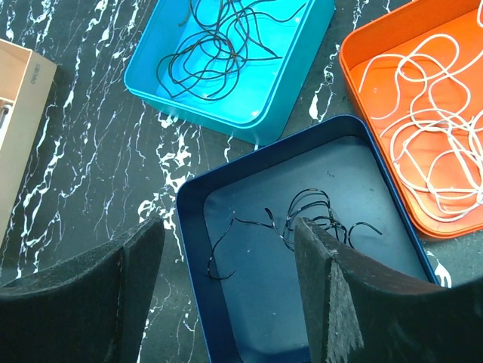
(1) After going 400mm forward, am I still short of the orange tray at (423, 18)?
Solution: Nope.
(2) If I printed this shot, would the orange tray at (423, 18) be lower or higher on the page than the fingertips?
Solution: Higher.
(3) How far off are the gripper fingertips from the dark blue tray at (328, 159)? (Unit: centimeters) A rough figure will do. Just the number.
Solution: 20
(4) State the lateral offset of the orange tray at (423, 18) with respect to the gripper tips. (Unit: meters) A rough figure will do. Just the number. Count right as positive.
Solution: 0.17
